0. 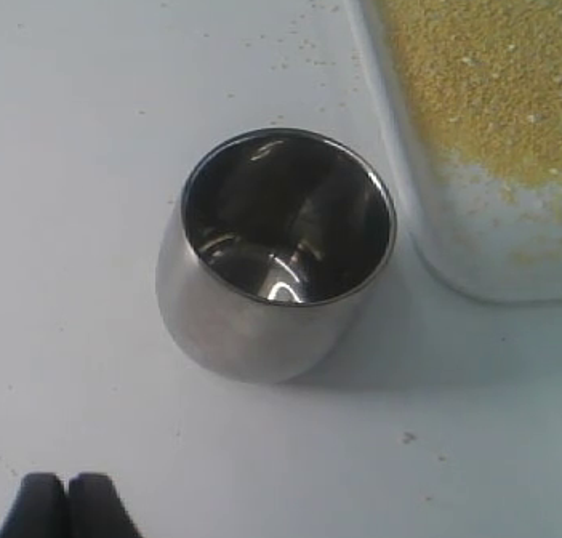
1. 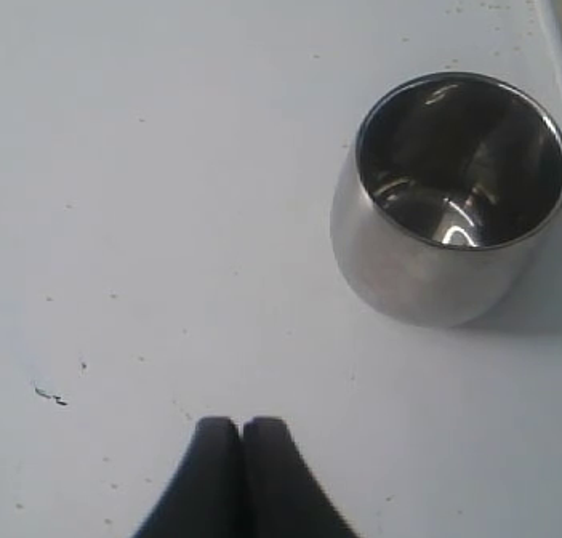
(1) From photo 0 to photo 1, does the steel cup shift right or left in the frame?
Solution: right
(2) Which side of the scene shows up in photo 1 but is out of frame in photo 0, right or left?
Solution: left
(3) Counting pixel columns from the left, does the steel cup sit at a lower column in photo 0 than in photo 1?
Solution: yes
